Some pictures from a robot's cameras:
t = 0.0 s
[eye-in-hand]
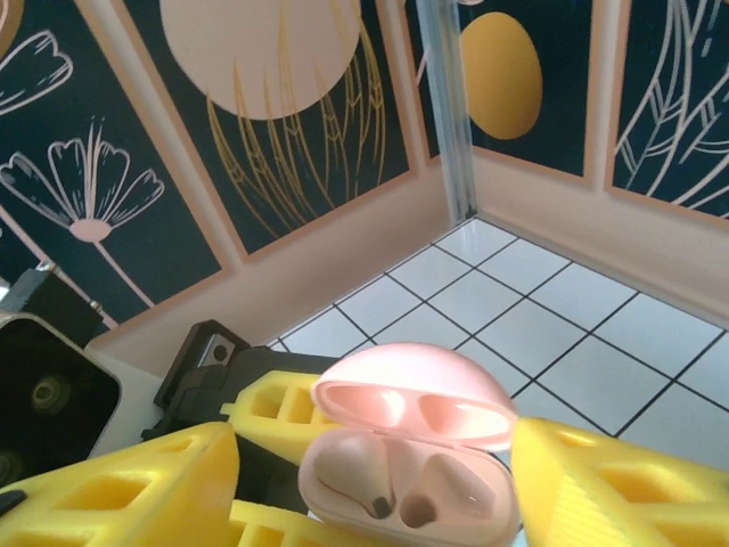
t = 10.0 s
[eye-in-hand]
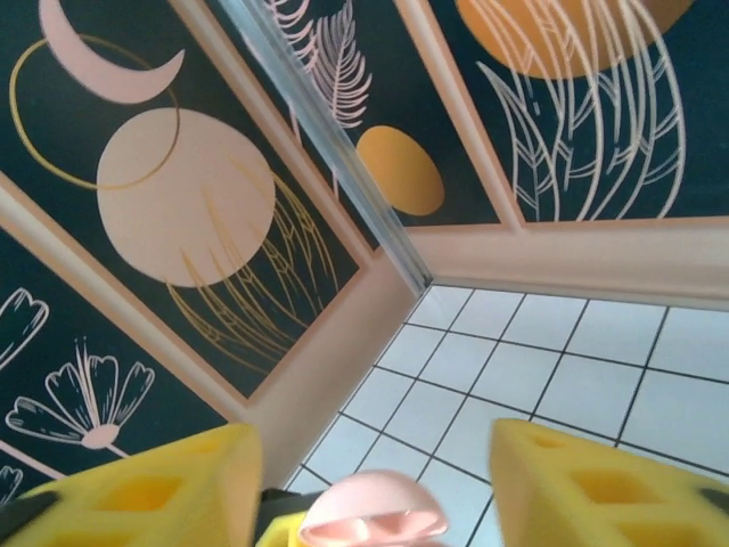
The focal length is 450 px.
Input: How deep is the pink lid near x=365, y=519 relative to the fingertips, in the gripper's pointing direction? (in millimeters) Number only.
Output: 22
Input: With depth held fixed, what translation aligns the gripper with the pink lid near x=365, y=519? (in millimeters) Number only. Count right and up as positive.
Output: -2, -55
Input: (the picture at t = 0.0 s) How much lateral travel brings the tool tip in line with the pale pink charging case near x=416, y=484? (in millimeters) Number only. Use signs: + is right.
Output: 9
